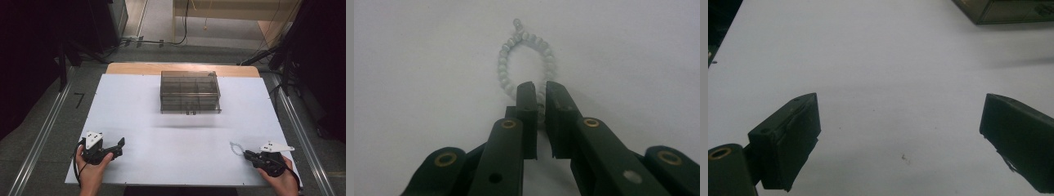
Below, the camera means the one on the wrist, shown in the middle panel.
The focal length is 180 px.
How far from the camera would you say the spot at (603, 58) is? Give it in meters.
Approx. 0.126 meters.
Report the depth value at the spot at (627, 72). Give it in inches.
Approx. 4.8 inches.
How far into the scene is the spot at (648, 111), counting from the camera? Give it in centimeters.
Approx. 11.1 centimeters.
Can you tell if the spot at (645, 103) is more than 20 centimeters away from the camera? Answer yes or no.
No.
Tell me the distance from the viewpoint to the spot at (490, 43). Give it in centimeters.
Approx. 13.7 centimeters.
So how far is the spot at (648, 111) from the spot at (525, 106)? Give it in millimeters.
Approx. 83 millimeters.
